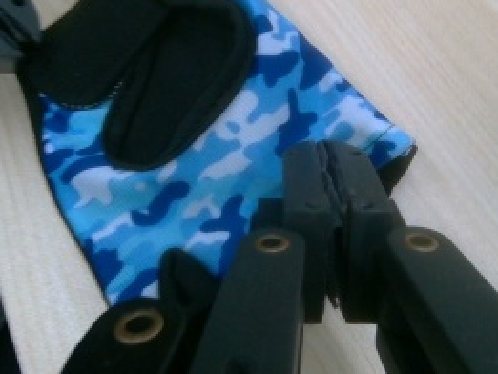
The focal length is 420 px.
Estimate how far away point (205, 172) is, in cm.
11.6
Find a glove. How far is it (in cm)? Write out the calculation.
Location: (180, 84)
Endpoints: (42, 164), (293, 27)
Span in the image = sqrt((293 - 42)^2 + (164 - 27)^2) = 286 px
Physical span: about 8.2 cm
Distance from the camera = focal length * physical span / span in the image = 420 * 8.2 / 286 = 12.0 cm
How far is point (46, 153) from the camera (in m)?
0.121
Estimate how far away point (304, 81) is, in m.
0.115
